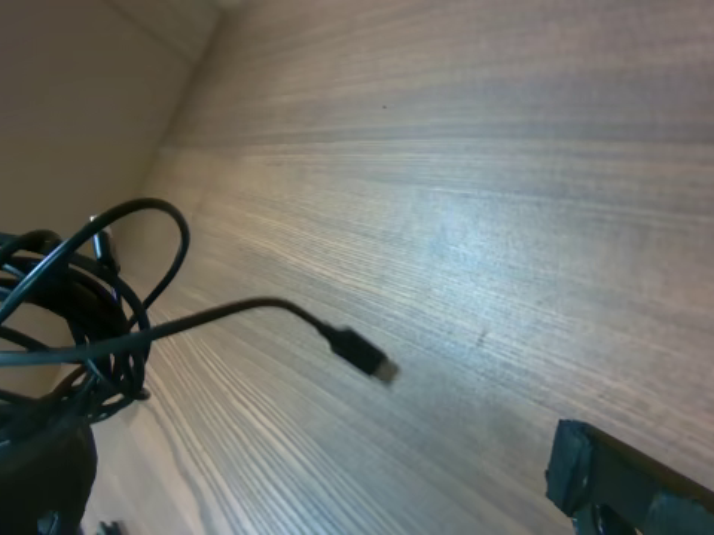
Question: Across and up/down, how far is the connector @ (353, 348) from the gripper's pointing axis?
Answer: Right by 17 millimeters, down by 150 millimeters.

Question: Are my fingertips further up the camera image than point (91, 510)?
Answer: Yes.

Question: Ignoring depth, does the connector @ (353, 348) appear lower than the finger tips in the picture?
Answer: No.

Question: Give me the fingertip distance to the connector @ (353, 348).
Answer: 295 millimeters.

